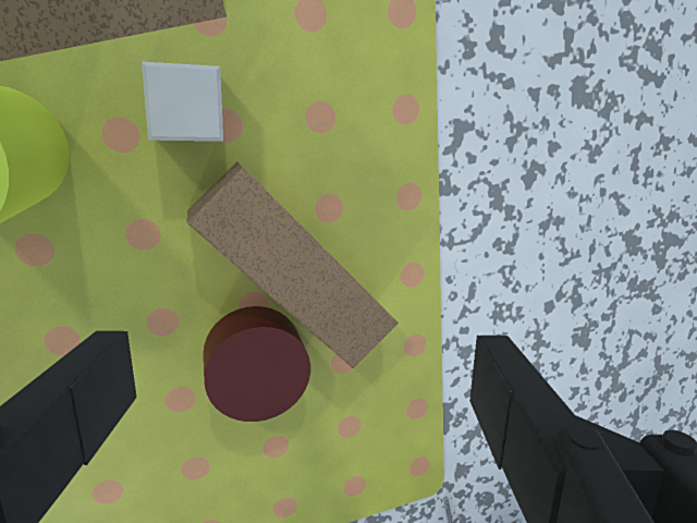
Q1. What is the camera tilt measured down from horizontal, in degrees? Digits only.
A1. 66

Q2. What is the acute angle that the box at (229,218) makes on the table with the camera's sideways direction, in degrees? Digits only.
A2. 48

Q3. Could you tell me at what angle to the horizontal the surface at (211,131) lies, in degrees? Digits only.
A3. 1

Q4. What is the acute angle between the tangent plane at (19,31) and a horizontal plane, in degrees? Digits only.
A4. 19

